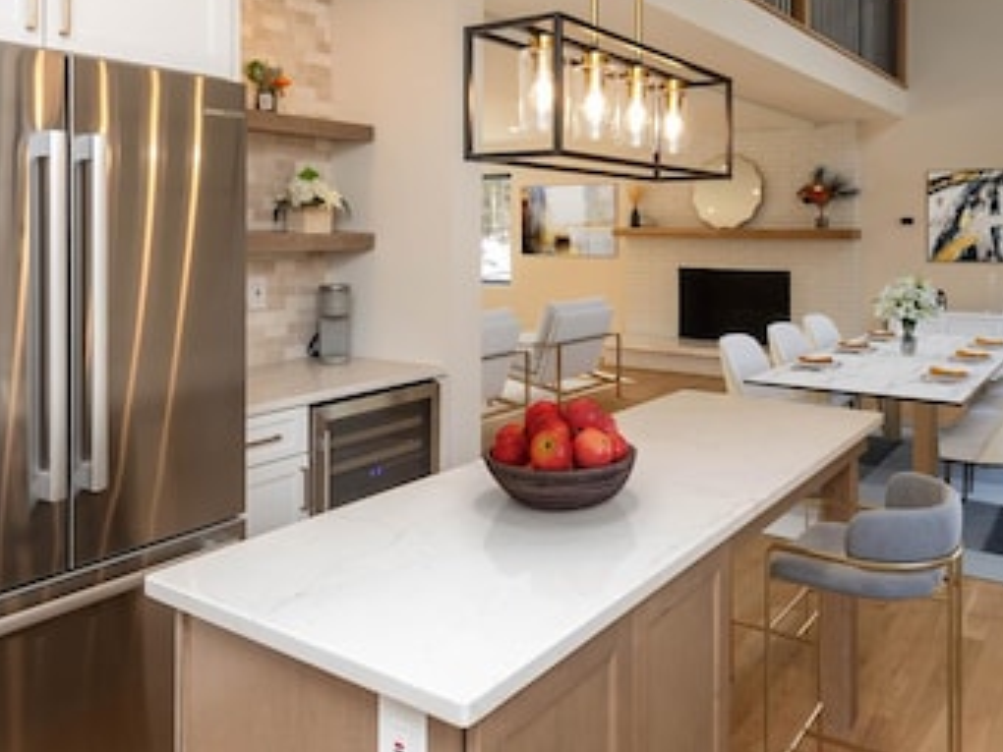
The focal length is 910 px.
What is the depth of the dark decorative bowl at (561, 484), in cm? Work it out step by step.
Edge pixels: (489, 473), (636, 461)
Actual size: about 27.2 cm
Size in the image = sqrt((636 - 489)^2 + (473 - 461)^2) = 147 px
Depth = focal length * actual size / size in the image = 910 * 27.2 / 147 = 168.4 cm
